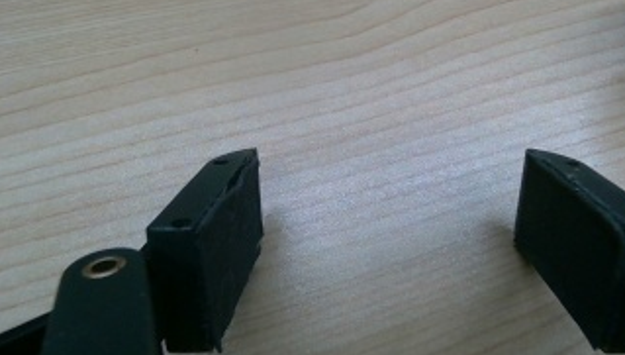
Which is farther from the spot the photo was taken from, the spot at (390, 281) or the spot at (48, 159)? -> The spot at (48, 159) is more distant.
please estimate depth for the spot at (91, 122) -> The depth is 13.0 centimeters.
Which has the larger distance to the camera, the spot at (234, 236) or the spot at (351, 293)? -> The spot at (351, 293) is farther.
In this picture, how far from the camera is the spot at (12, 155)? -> 12.7 centimeters from the camera.
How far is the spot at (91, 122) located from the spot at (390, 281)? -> Around 9.8 centimeters, point to point.
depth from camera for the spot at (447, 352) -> The camera is 9.4 centimeters from the spot at (447, 352).
